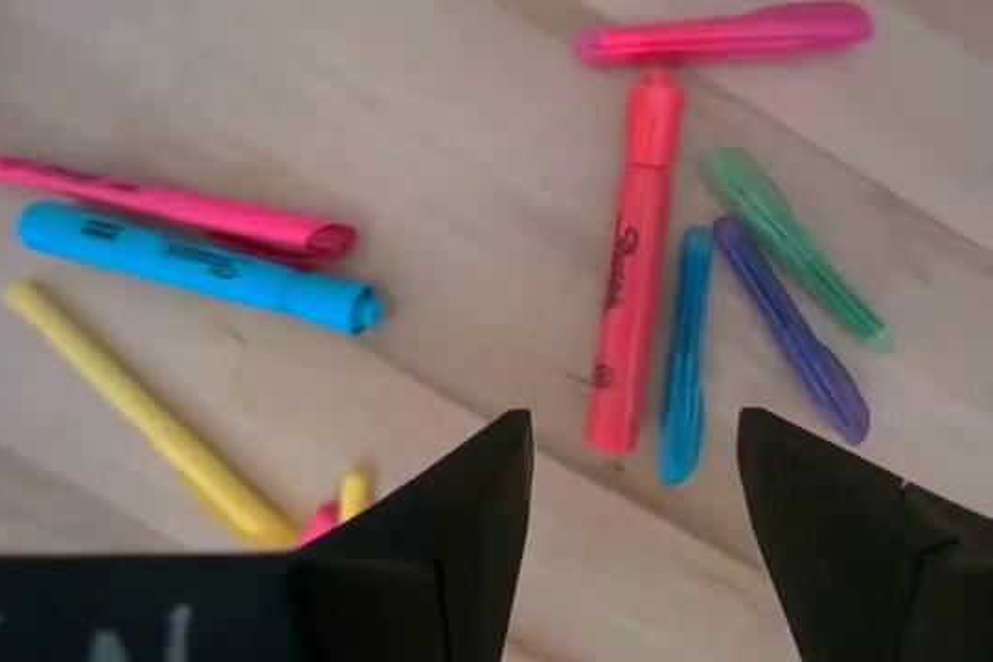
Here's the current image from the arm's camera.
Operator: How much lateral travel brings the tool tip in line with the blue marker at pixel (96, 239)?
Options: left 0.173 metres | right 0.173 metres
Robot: left 0.173 metres
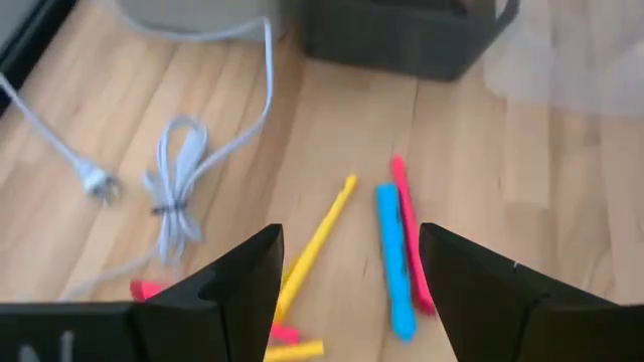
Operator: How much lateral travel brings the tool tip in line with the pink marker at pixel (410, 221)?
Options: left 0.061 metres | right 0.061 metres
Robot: right 0.061 metres
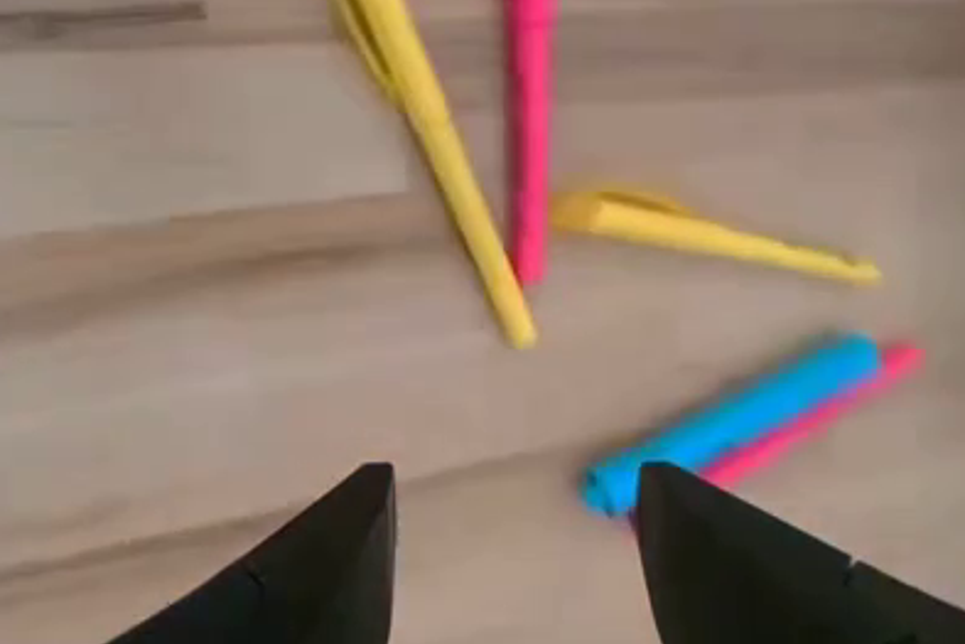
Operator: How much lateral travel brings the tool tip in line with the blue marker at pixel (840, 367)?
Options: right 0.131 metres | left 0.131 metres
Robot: right 0.131 metres
